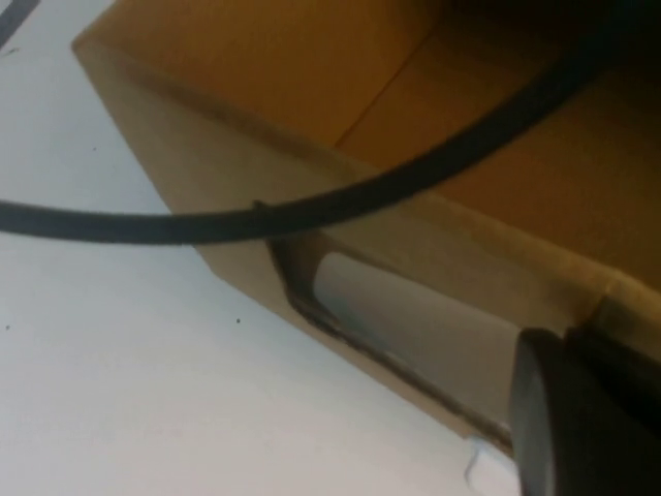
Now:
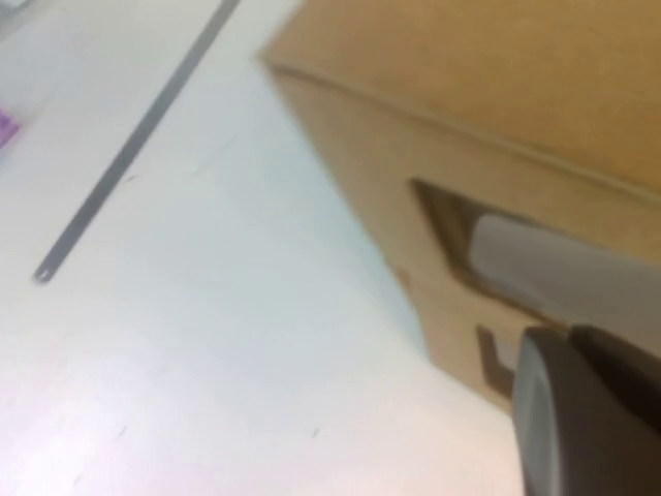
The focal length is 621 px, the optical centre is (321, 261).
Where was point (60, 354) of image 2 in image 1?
out of view
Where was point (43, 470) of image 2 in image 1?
out of view
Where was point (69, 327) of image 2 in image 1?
out of view
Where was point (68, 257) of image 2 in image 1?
out of view
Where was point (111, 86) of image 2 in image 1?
out of view
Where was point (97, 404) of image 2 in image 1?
out of view
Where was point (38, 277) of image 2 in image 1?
out of view
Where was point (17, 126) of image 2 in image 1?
out of view
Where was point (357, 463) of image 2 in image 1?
[281, 351]
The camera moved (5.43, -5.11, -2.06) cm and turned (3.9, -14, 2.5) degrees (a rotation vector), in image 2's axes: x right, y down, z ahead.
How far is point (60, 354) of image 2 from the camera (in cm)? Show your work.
Match in image 1: out of view, so can't triangulate
Estimated depth ≈ 59.5 cm
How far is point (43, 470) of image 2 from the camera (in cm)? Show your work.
Match in image 1: out of view, so can't triangulate
Estimated depth ≈ 53.2 cm
